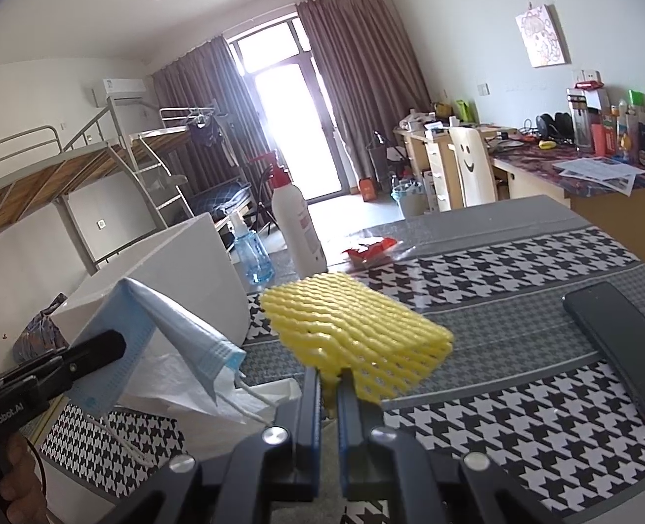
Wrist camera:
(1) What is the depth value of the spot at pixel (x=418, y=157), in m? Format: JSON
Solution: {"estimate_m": 2.485}
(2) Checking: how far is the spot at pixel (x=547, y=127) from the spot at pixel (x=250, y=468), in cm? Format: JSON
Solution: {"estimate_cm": 138.7}
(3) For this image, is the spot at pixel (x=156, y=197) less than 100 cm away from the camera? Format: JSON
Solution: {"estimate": false}
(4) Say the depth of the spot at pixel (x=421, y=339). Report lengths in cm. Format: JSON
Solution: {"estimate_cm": 11.9}
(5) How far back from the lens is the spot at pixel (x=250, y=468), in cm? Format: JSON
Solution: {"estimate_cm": 6.0}
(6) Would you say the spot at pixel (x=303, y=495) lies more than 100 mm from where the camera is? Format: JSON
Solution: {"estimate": false}
